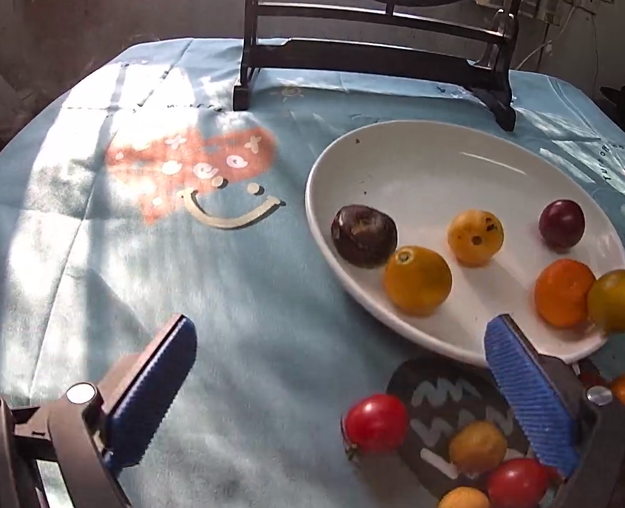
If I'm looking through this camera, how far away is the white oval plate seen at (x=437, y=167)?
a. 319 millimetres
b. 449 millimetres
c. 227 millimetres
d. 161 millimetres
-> a
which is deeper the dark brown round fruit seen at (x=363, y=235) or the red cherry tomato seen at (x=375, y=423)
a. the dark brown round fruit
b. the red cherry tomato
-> a
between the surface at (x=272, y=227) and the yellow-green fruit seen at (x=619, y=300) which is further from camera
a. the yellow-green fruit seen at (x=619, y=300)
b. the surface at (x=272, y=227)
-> b
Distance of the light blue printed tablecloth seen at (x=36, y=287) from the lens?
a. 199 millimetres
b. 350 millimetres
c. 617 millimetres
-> a
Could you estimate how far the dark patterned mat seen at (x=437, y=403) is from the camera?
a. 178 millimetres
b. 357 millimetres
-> a
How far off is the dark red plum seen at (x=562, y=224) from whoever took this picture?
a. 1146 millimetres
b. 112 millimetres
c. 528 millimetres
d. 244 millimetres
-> d
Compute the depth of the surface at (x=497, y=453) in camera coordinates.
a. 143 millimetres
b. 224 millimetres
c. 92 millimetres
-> a
